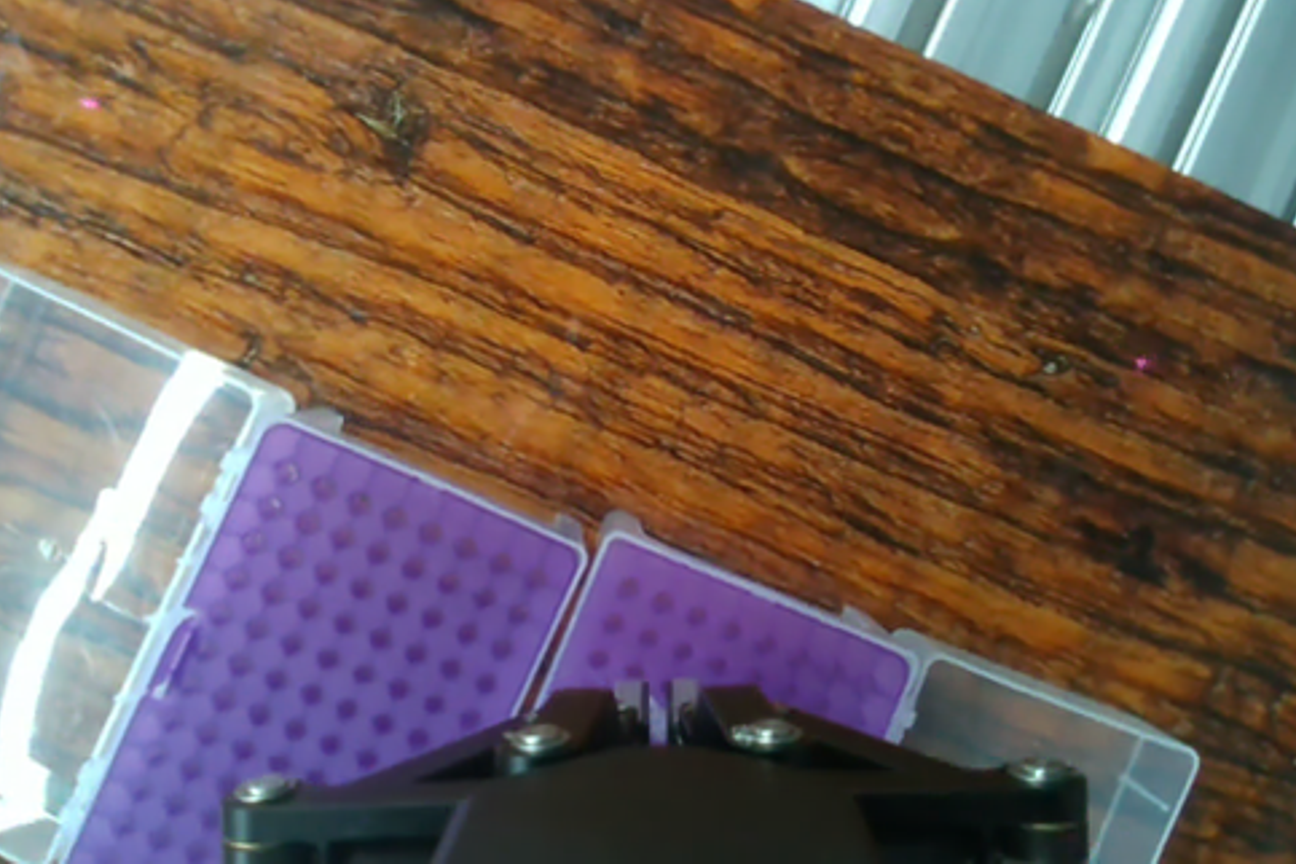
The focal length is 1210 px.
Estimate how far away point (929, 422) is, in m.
0.334
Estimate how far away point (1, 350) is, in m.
0.313
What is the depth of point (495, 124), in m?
0.324
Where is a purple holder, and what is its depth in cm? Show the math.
Location: (674, 621)
Opposite edges: (576, 610), (911, 656)
Apparent size = sqrt((911 - 576)**2 + (656 - 610)**2) = 338 px
True size ~ 8.1 cm
Distance = focal length * true size / apparent size = 1210 * 8.1 / 338 = 29.0 cm
